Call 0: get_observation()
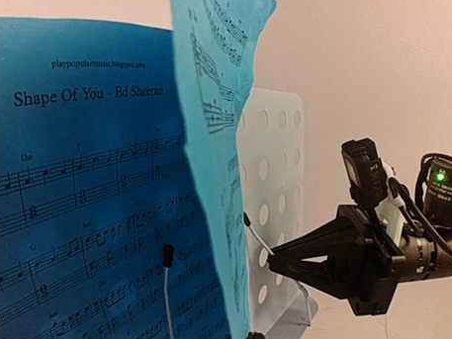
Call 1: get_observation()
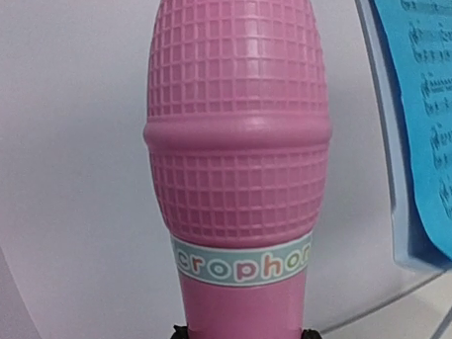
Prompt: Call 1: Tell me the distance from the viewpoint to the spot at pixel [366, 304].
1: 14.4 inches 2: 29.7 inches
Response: 2

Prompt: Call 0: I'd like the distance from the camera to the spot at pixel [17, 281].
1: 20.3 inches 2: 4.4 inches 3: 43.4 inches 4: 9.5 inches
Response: 2

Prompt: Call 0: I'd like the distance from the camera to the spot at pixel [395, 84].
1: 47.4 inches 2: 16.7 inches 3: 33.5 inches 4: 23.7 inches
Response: 4

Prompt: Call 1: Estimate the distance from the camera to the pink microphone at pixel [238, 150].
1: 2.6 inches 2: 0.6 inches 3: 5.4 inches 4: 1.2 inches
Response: 1

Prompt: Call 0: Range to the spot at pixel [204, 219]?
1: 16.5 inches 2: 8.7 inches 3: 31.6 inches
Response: 2

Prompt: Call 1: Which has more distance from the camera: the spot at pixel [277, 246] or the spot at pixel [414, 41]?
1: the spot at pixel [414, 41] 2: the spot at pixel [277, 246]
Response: 1

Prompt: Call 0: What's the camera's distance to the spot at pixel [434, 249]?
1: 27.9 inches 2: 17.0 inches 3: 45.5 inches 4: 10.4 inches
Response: 4

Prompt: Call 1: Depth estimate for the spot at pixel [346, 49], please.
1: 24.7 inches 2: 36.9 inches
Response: 1

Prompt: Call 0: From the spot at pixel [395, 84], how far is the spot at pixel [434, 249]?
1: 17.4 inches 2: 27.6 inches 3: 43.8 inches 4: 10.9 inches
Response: 1

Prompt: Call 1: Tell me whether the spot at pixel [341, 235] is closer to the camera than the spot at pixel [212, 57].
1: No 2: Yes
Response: 1

